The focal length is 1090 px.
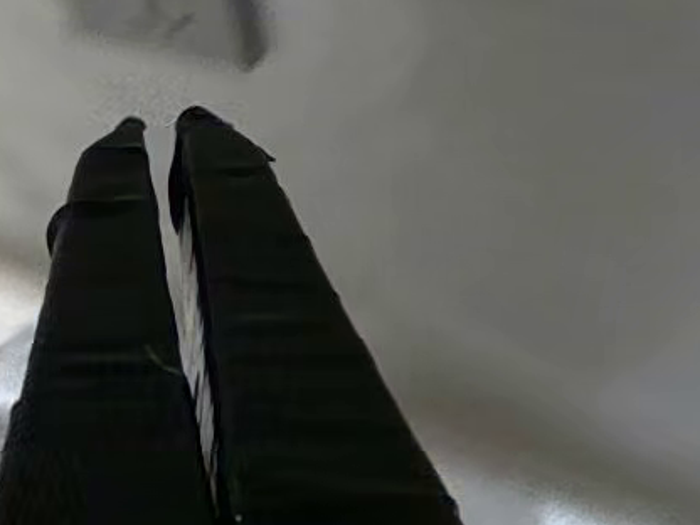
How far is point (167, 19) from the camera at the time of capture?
40.1cm

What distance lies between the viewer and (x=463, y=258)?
0.439 meters

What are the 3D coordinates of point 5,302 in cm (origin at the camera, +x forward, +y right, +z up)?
(64.4, -21.3, -2.5)

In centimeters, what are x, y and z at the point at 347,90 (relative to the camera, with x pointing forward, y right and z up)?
(38.9, -0.3, 6.1)

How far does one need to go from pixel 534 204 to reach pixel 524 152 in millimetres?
27

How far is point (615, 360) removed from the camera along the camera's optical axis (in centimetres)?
45.1

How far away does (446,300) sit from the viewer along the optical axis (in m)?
0.469

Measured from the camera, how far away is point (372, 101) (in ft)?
1.275

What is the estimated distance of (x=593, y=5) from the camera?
313 mm

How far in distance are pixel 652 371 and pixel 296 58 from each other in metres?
0.181

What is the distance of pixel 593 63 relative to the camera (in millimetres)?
330

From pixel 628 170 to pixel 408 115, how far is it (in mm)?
73

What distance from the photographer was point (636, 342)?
0.433 metres

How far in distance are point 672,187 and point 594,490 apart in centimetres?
21.7

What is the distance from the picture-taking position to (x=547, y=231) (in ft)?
1.324

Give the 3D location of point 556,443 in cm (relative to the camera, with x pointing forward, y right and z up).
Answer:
(52.8, 8.8, -8.1)
